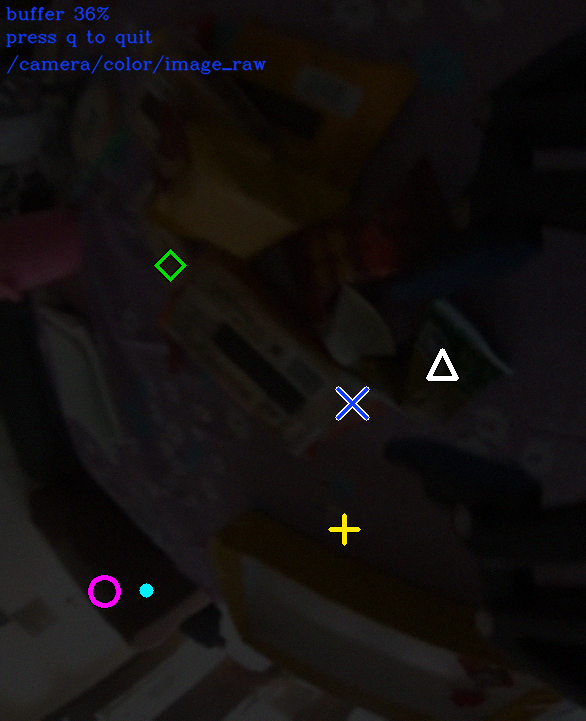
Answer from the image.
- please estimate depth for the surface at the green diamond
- Roughly 231 millimetres
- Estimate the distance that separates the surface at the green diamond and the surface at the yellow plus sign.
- Roughly 220 millimetres
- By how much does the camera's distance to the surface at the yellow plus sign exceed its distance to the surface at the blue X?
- Roughly 62 millimetres
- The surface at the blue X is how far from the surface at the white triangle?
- Roughly 55 millimetres
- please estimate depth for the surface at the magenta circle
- Roughly 1053 millimetres
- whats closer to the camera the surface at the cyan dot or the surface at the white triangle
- The surface at the white triangle
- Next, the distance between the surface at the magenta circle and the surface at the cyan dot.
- Roughly 178 millimetres
